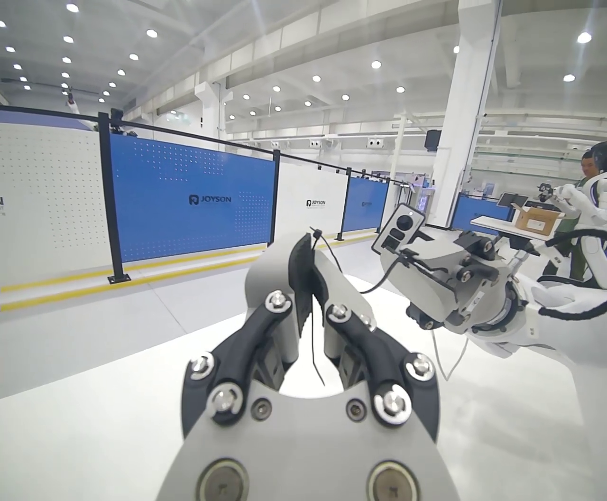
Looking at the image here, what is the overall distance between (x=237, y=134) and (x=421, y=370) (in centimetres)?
678.3

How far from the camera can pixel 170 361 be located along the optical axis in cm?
35.0

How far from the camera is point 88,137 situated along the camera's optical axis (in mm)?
1285

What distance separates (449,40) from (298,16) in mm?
2842

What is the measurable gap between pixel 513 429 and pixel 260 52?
243.63 inches

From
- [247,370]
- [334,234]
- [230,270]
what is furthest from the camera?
[334,234]

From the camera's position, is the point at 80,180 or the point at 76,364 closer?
the point at 76,364

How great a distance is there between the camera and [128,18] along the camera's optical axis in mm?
3396

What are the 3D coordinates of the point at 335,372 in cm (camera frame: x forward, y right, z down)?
(37.1, 4.4, 20.1)

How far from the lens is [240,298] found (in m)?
1.684

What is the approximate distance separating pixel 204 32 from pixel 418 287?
5.944m

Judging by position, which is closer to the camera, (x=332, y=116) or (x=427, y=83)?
(x=427, y=83)

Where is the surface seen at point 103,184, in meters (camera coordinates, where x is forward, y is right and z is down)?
(1.402, -1.336, -0.431)

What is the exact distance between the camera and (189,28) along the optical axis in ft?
12.613

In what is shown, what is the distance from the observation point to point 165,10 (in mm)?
3407

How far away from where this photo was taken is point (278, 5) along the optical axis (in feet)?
11.866

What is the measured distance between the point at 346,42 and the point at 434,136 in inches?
100.88

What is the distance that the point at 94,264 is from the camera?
1.500 metres

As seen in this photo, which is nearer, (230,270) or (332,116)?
(230,270)

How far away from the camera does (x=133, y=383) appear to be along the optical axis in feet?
0.995

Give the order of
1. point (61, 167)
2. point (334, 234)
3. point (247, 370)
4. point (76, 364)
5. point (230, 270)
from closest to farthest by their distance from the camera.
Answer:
point (247, 370) < point (76, 364) < point (61, 167) < point (230, 270) < point (334, 234)

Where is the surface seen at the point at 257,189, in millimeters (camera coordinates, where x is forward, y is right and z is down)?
(2297, -517, -627)

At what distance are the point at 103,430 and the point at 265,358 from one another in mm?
321
